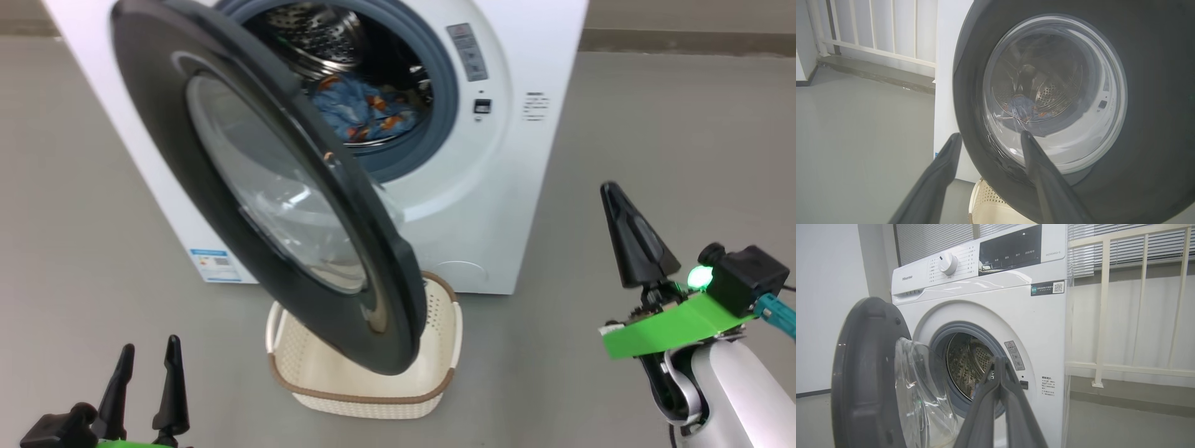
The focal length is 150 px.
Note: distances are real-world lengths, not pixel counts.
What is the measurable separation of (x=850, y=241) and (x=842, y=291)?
1.530 feet

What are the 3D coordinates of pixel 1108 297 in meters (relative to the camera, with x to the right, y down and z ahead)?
(0.788, -0.346, 1.032)

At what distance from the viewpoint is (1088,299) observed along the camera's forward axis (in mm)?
1093

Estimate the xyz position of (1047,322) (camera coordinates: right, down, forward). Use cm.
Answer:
(11.2, -5.4, 32.1)

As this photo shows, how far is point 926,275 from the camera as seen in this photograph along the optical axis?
47.3 cm

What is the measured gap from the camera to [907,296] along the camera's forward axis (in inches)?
20.18

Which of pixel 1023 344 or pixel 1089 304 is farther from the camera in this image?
pixel 1089 304

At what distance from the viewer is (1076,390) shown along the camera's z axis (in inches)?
43.33

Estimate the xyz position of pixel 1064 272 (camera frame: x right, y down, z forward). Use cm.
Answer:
(13.5, -14.7, 29.2)

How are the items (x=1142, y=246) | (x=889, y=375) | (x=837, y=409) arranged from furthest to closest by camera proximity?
(x=1142, y=246) → (x=889, y=375) → (x=837, y=409)

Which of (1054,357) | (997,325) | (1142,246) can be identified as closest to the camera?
(1054,357)

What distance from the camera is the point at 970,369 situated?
0.870 meters

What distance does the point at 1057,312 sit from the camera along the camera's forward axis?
1.014 feet

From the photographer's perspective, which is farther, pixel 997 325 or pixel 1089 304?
pixel 1089 304

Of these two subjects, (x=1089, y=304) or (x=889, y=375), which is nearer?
(x=889, y=375)

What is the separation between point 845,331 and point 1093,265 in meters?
1.337

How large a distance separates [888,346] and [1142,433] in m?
1.164

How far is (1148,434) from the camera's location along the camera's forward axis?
0.740 metres

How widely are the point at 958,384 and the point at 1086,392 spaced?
2.967ft

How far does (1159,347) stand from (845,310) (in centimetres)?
256.5

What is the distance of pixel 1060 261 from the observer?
0.964 feet

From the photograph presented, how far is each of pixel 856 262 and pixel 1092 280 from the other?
6.731 feet

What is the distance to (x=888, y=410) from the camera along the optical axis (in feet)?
0.605
